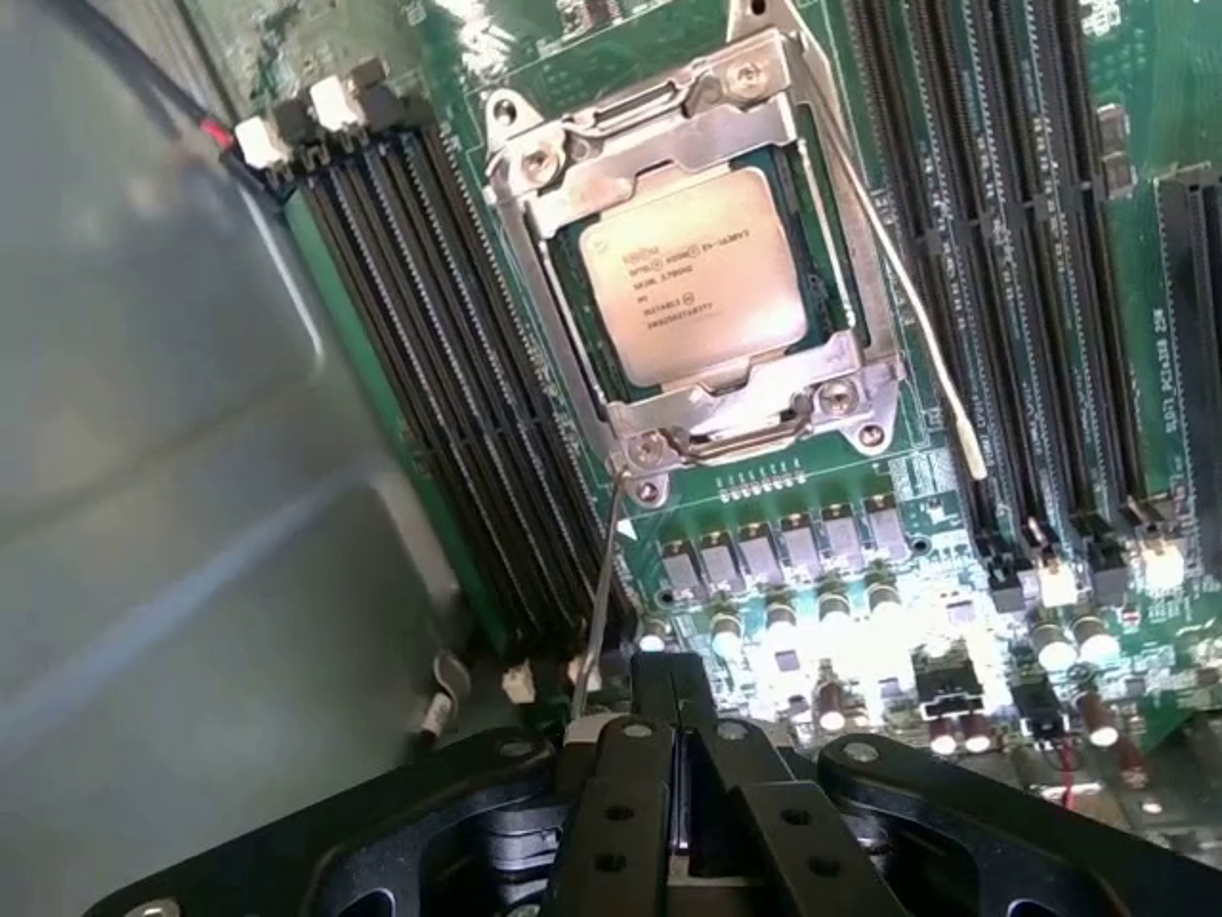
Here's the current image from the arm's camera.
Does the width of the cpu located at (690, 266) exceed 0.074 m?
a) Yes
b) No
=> b) No
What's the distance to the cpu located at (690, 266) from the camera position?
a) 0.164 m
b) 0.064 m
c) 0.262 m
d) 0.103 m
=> a) 0.164 m
